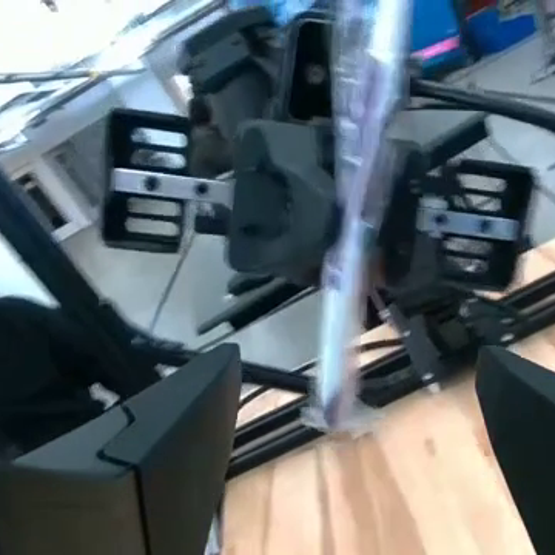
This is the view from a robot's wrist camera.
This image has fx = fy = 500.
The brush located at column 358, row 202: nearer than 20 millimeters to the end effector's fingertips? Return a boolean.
False
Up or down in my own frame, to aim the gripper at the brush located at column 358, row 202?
Up
